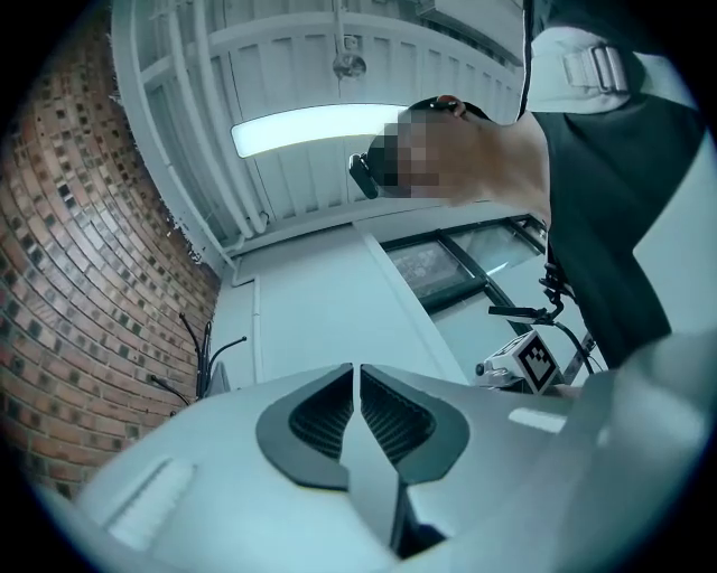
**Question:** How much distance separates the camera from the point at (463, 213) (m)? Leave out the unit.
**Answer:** 1.90

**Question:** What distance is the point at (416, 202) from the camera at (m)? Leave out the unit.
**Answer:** 1.63

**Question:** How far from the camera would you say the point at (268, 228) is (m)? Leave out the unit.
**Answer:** 1.44

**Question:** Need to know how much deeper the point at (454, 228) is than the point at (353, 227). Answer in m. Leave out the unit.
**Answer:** 0.44

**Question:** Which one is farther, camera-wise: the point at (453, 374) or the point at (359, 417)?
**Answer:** point at (453, 374)

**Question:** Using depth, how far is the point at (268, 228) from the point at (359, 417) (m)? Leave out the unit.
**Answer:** 1.61

